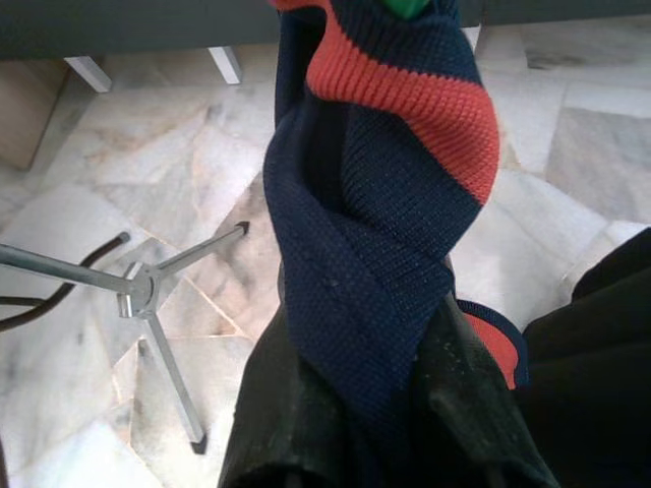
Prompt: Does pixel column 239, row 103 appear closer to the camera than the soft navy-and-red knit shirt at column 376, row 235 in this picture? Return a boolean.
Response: false

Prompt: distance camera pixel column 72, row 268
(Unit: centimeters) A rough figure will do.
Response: 48 cm

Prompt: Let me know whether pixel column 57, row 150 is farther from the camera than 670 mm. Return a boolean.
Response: true

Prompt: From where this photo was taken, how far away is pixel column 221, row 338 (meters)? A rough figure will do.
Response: 0.81 m

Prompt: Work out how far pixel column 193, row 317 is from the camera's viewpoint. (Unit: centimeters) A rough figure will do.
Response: 83 cm

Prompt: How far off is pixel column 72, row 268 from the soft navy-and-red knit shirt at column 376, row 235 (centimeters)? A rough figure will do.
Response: 52 cm

